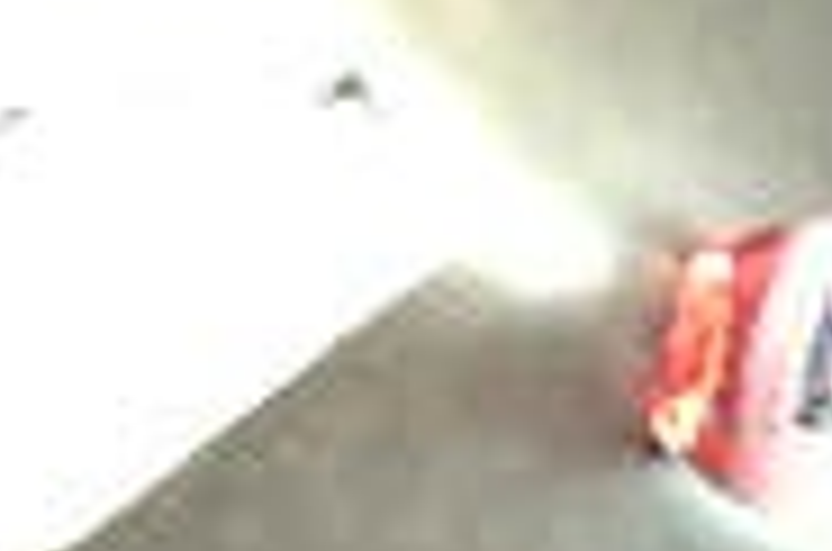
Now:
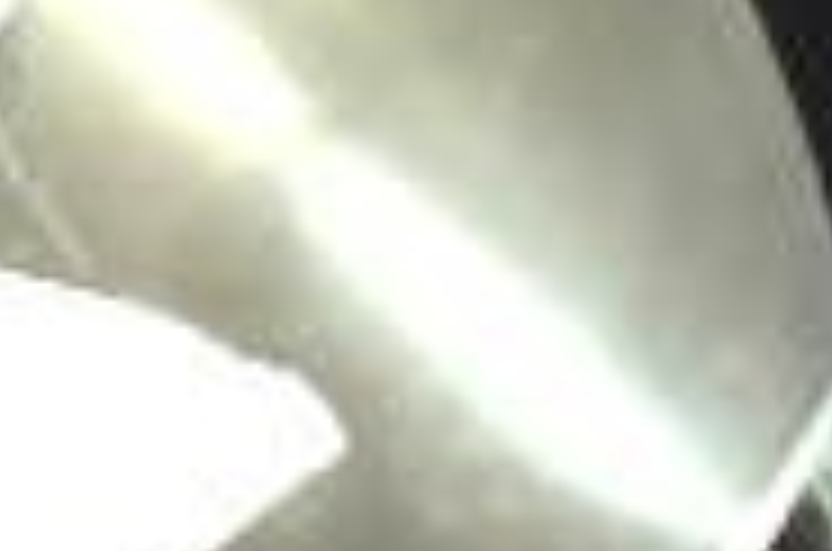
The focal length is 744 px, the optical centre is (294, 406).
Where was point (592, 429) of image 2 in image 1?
hidden
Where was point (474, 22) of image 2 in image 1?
out of view
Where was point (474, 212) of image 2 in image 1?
[625, 13]
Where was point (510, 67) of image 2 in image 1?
out of view
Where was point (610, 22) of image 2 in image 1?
out of view
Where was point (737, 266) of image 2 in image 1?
out of view
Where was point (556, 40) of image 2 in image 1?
out of view
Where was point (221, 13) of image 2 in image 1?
out of view
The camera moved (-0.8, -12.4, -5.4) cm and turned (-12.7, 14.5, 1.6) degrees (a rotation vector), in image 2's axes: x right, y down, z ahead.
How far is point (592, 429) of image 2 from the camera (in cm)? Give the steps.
Same point in image 1: hidden, so can't triangulate
Estimated depth ≈ 34.0 cm
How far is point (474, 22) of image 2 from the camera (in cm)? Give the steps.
Same point in image 1: out of view, so can't triangulate
Estimated depth ≈ 24.1 cm
